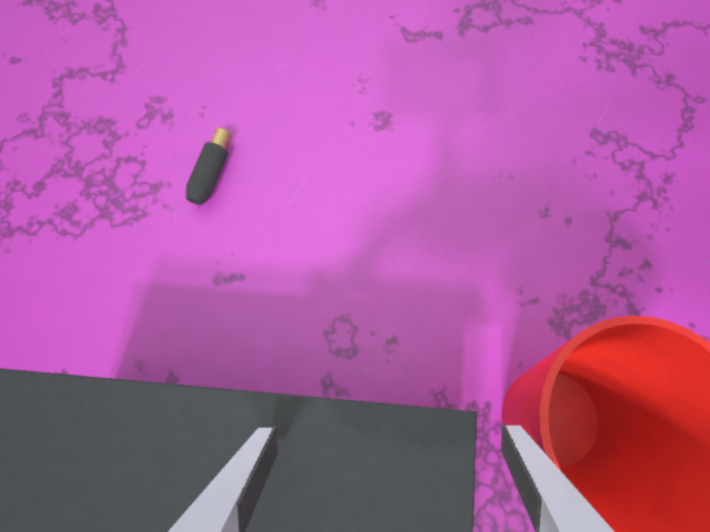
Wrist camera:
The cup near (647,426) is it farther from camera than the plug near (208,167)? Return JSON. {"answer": false}
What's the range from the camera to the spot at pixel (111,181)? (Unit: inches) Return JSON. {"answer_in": 11.9}
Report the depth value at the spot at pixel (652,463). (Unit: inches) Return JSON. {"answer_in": 7.3}
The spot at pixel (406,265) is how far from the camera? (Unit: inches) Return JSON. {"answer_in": 10.8}
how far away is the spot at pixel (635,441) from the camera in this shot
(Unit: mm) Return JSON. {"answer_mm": 203}
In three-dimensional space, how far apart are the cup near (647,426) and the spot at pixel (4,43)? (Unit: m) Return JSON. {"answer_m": 0.468}
